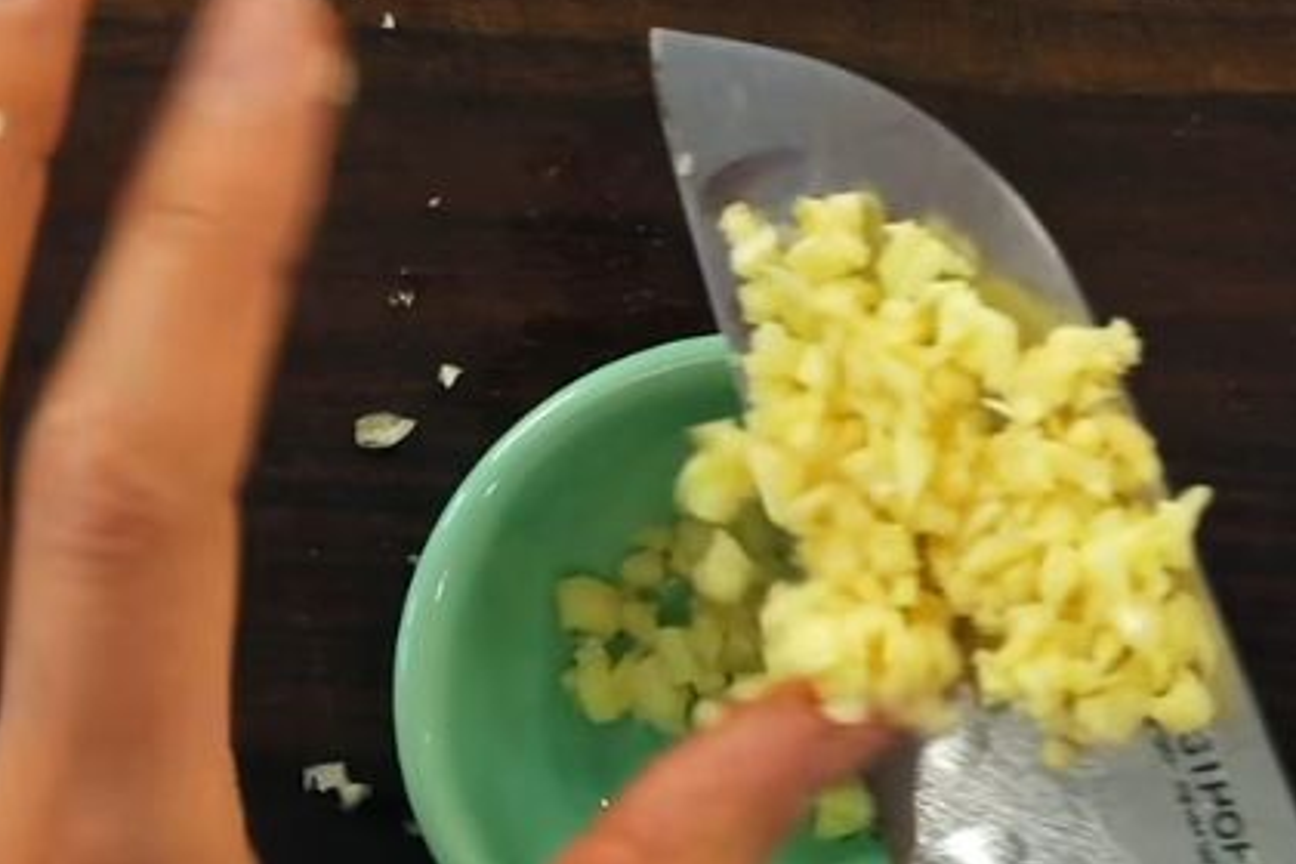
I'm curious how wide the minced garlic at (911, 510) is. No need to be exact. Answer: 7 centimetres
